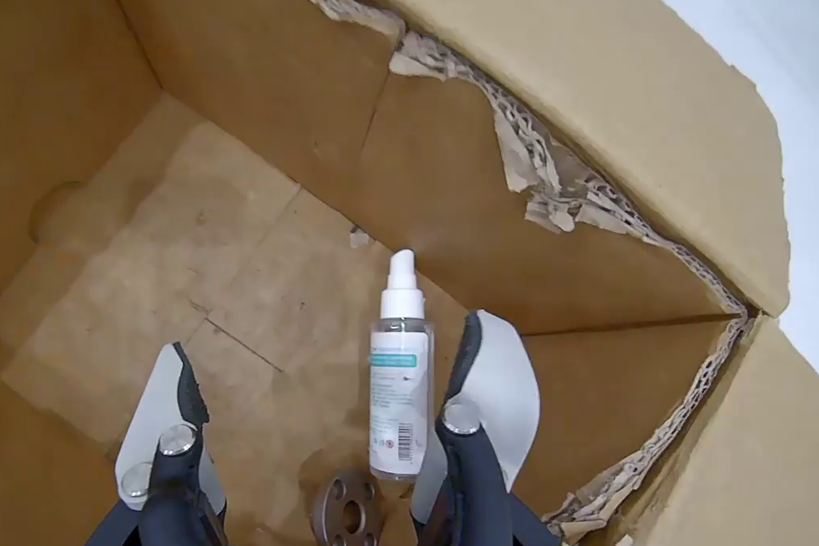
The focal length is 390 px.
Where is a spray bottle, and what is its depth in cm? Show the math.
Position in the image: (400, 398)
Edges: (369, 364), (433, 365)
Apparent size = √((433 - 369)² + (365 - 364)²) = 64 px
Real size ≈ 3.8 cm
Distance = focal length × real size / apparent size = 390 × 3.8 / 64 = 23.2 cm
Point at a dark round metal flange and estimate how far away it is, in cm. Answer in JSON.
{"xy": [345, 516], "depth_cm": 23.5}
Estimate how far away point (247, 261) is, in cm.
25.4
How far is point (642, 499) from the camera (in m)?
0.117
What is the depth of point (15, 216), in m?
0.220
